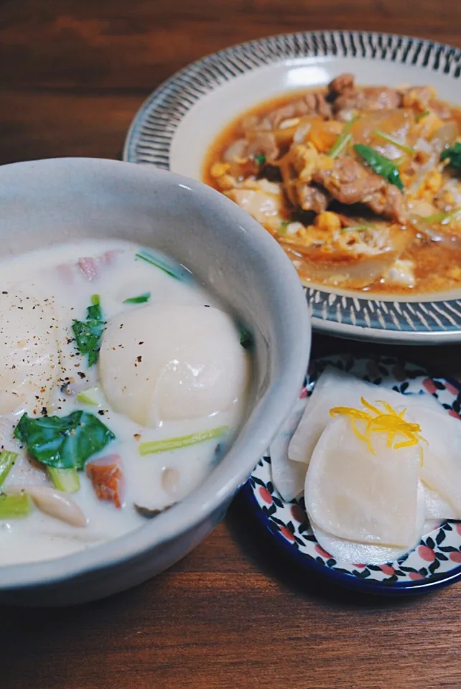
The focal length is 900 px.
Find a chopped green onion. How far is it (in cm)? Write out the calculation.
Pixel: (180, 441)
Edges: (139, 451), (228, 427)
Span in the image = √((228 - 139)² + (451 - 427)²) = 92 px
Real span ≈ 2.8 cm
Depth = focal length · real span / span in the image = 900 · 2.8 / 92 = 27.4 cm
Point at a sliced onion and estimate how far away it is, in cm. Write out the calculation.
Pixel: (347, 263)
Edges: (298, 267), (404, 250)
Span in the image = √((404 - 298)² + (267 - 250)²) = 107 px
Real span ≈ 5.0 cm
Depth = focal length · real span / span in the image = 900 · 5.0 / 107 = 42.1 cm
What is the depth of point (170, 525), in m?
0.23
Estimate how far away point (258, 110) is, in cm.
52.2
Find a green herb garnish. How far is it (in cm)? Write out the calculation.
Pixel: (63, 438)
Edges: (14, 436), (113, 439)
Span in the image = √((113 - 14)² + (439 - 436)²) = 99 px
Real span ≈ 3.0 cm
Depth = focal length · real span / span in the image = 900 · 3.0 / 99 = 27.3 cm
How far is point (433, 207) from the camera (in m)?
0.46
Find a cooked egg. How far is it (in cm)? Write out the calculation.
Pixel: (171, 362)
Edges: (100, 365), (246, 359)
Span in the image = √((246 - 100)² + (365 - 359)²) = 146 px
Real span ≈ 4.7 cm
Depth = focal length · real span / span in the image = 900 · 4.7 / 146 = 29.0 cm
